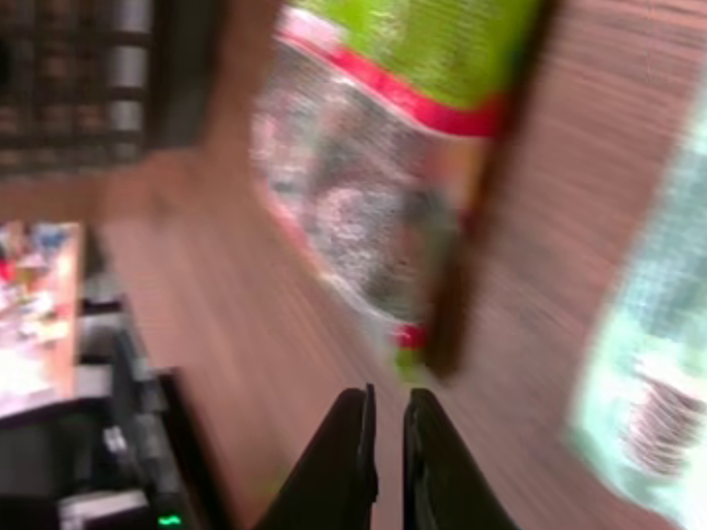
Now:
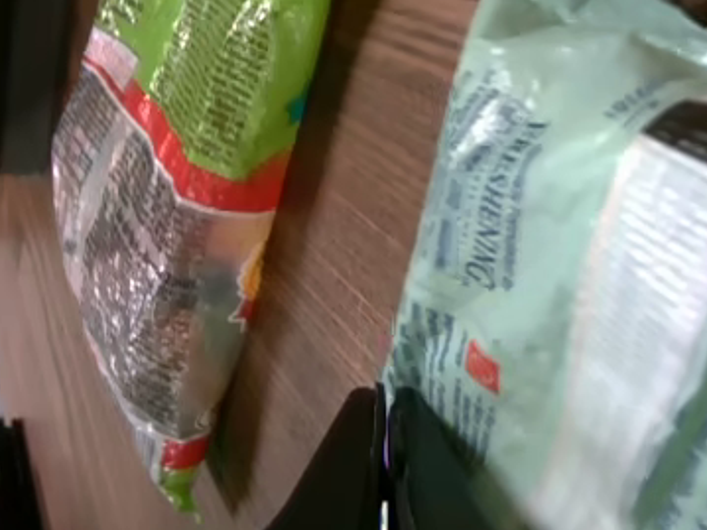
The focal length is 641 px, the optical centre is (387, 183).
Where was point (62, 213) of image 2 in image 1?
[272, 160]
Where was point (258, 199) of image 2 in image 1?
[483, 126]
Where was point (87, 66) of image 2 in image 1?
[285, 40]
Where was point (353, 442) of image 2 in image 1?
on the gripper
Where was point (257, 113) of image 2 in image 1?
[488, 56]
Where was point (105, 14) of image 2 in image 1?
out of view
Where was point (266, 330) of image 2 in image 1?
[477, 233]
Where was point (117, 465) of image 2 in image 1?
[304, 380]
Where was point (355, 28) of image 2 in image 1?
out of view
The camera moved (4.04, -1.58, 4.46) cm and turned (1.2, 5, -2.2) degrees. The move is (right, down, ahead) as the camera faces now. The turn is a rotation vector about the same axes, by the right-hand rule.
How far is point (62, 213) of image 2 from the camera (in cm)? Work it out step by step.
Same point in image 1: (272, 160)
Lens distortion: small
Without the rotation = (272, 160) rotated by (-1.2, -5, 2.2) degrees = (214, 168)
Parallax in x = 214 − 62 = 152 px
Pixels from centre = 214 − 387 = -173 px
Depth = (focal length × move right − pixels from centre × move ahead) ÷ parallax = (641 × 4.04 − (-173) × 4.46) ÷ 152 = (2589.64 − (-771.58)) ÷ 152 = 3361.22 ÷ 152 = 22.1 cm
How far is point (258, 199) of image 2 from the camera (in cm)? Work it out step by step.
Same point in image 1: (483, 126)
Lens distortion: small
Without the rotation = (483, 126) rotated by (-1.2, -5, 2.2) degrees = (428, 143)
Parallax in x = 428 − 258 = 170 px
Pixels from centre = 428 − 387 = 41 px
Depth = (focal length × move right − pixels from centre × move ahead) ÷ parallax = (641 × 4.04 − 41 × 4.46) ÷ 170 = (2589.64 − 182.86) ÷ 170 = 2406.78 ÷ 170 = 14.2 cm
